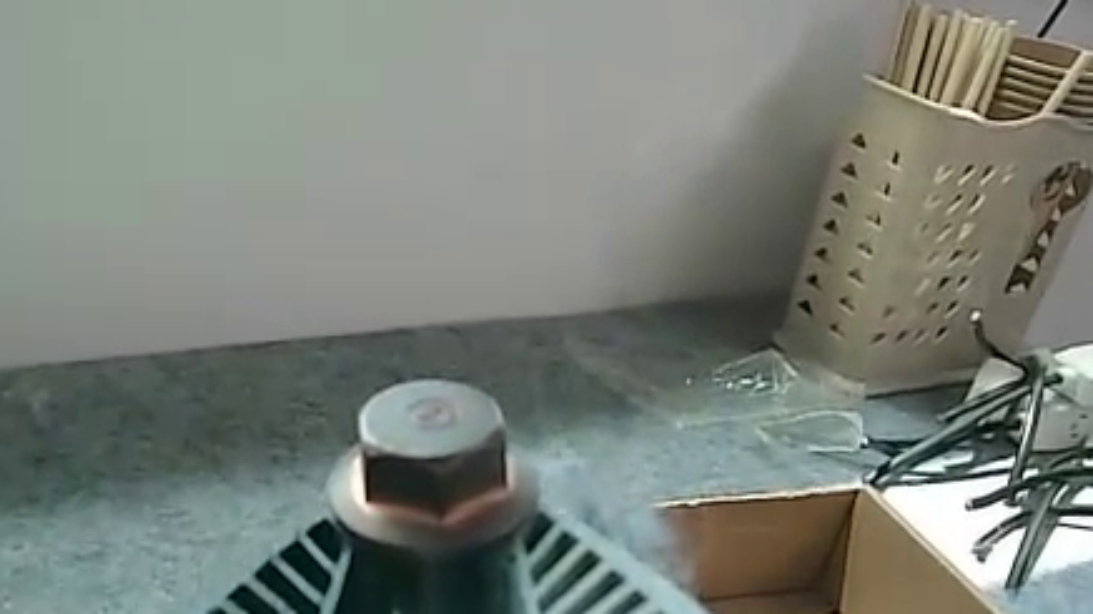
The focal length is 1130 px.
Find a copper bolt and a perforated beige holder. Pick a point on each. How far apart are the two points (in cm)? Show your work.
Copper bolt: pixel (437, 605), depth ≈ 11.6 cm
Perforated beige holder: pixel (931, 216), depth ≈ 57.7 cm
Gap across the image ≈ 25.6 cm
Depth gap = 57.7 − 11.6 = 46.1 cm
Distance = √(gap across the image² + depth gap²) = √(25.6² + 46.1²) = 52.7 cm
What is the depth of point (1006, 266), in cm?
62.2
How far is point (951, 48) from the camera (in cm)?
60.2
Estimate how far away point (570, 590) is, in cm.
10.6
